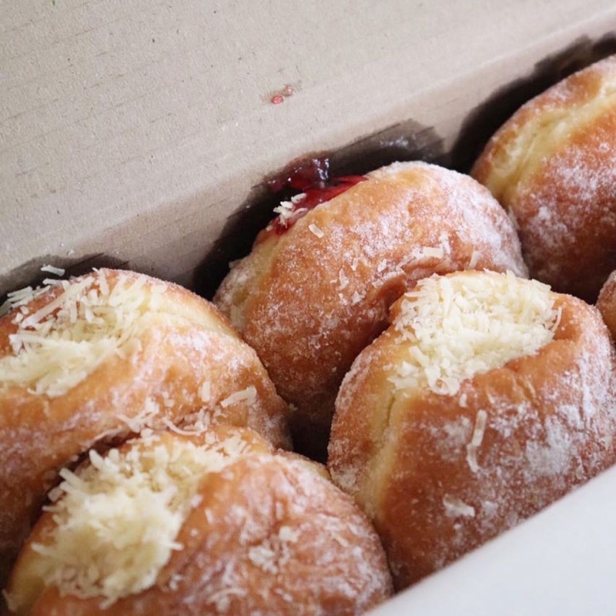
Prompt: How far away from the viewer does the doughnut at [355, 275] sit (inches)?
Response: about 13.2 in

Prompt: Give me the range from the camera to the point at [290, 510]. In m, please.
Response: about 0.289 m

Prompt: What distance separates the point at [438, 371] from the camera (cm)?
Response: about 30.5 cm

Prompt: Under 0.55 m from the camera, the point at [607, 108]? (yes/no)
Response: yes

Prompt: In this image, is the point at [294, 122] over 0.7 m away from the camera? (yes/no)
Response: no

